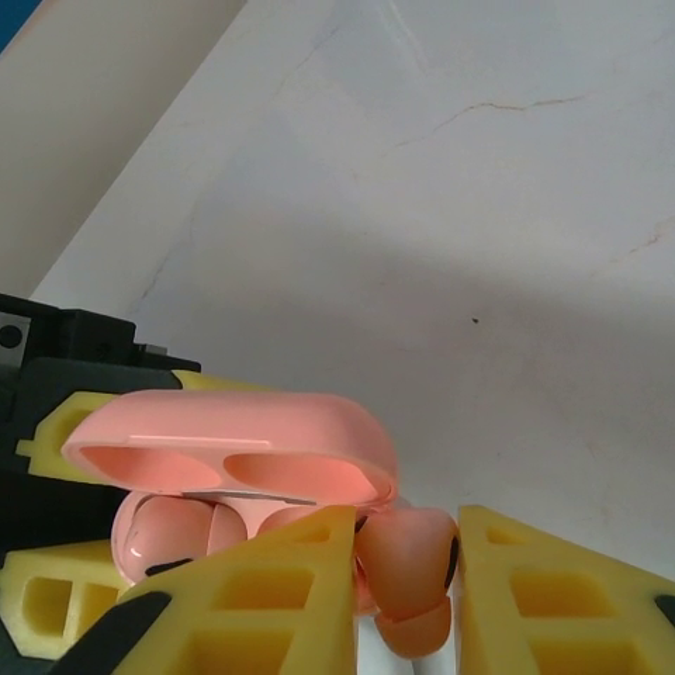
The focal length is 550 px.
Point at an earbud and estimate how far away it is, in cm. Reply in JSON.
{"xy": [407, 547], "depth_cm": 8.3}
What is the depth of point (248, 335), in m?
0.358
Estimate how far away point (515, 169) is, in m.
0.304
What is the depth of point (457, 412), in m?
0.257
